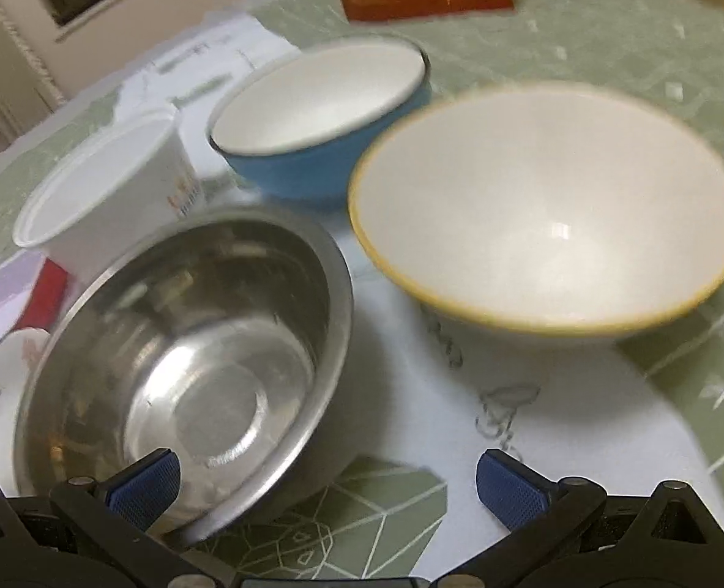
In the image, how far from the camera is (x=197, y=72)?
61.8cm

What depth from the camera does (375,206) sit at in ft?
0.58

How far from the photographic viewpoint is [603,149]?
0.18m

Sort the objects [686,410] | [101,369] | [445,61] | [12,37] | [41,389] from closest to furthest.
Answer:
[686,410], [41,389], [101,369], [445,61], [12,37]

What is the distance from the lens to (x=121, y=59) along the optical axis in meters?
1.73

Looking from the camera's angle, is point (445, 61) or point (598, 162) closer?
point (598, 162)

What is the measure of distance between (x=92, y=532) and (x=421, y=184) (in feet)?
0.57

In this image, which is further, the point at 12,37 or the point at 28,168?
the point at 12,37

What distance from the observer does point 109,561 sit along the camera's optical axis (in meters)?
0.06

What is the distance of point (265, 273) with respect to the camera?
20.1 cm

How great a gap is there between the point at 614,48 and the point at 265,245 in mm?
377

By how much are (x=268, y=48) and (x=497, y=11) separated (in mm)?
318

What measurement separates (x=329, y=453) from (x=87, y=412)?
125 mm

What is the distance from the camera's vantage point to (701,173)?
138mm

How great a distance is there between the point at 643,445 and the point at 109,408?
9.38 inches

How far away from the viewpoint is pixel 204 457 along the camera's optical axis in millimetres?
182

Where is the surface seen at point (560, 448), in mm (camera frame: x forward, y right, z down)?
(145, 71, 53)

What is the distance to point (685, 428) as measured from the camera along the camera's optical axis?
0.13 m

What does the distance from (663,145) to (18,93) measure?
242.3 cm

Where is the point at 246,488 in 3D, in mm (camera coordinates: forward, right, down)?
(118, -32, 55)

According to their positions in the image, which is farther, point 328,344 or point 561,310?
point 561,310

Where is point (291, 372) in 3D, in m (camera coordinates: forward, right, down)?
(0.198, -0.031, 0.035)

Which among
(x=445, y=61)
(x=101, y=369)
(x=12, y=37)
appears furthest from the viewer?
(x=12, y=37)
